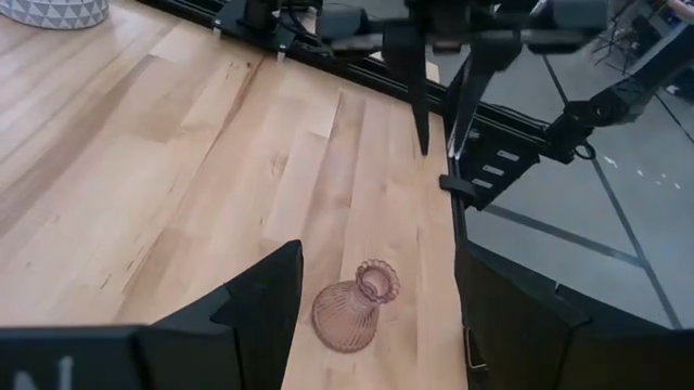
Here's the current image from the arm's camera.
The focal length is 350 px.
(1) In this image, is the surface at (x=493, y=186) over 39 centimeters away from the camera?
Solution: yes
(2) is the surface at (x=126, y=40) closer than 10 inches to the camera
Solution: no
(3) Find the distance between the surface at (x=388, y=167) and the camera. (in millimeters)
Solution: 516
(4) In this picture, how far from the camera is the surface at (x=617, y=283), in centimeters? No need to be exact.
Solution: 185
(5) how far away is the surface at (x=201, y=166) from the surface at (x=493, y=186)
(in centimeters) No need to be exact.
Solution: 60
